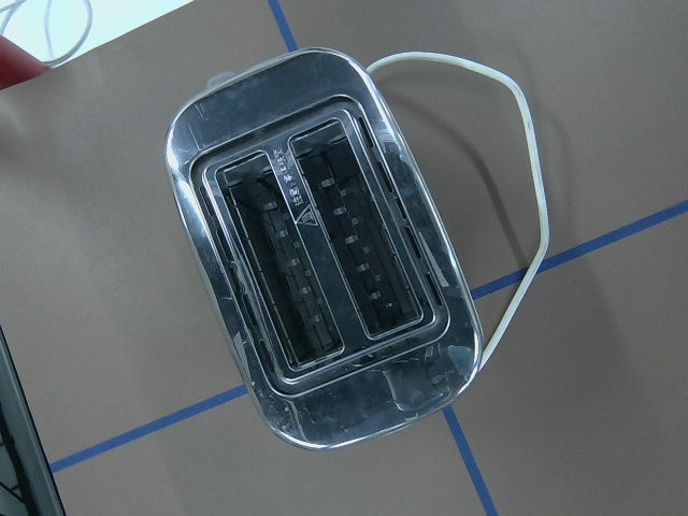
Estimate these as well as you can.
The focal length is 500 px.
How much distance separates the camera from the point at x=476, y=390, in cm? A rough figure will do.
48
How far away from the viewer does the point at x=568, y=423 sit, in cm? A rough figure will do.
47
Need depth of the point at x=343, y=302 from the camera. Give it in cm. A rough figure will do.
31
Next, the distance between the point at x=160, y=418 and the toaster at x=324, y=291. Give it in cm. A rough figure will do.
30
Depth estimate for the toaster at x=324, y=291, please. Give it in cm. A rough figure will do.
31
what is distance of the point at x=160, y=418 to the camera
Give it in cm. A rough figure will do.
51
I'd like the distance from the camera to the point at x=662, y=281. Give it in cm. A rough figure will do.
47
